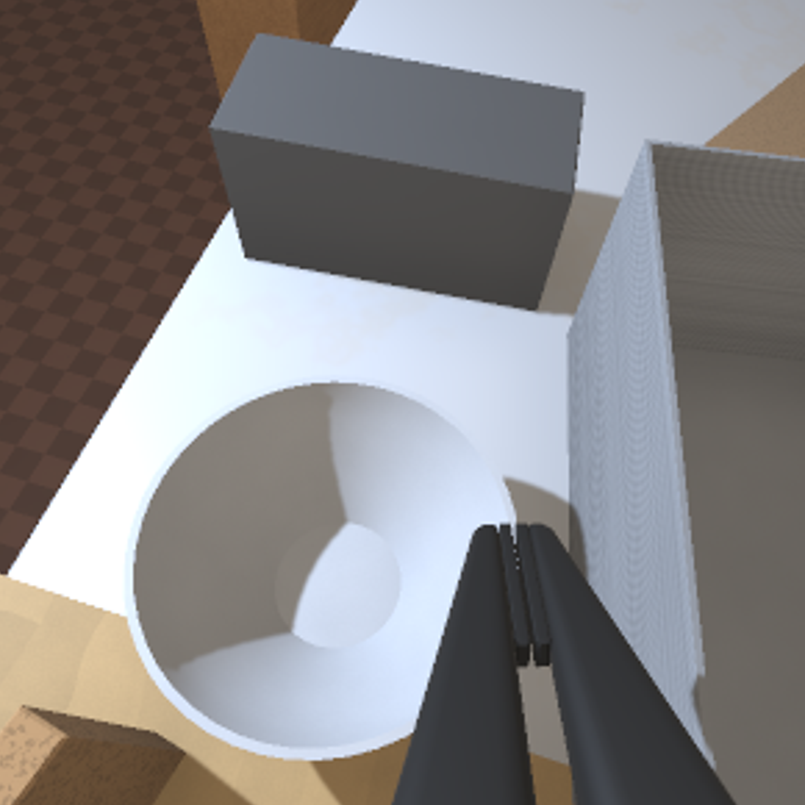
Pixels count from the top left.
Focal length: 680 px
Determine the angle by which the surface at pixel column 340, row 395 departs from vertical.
25 deg
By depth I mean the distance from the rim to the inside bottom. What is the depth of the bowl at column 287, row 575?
4.7 centimetres
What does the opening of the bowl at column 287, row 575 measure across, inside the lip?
10.6 centimetres
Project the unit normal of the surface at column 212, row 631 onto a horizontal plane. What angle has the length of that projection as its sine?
55 deg
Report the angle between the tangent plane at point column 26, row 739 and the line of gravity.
90 deg
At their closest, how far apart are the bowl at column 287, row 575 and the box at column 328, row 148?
7.8 centimetres
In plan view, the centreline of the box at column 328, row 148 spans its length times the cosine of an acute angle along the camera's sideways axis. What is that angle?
11 deg
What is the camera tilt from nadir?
29 deg
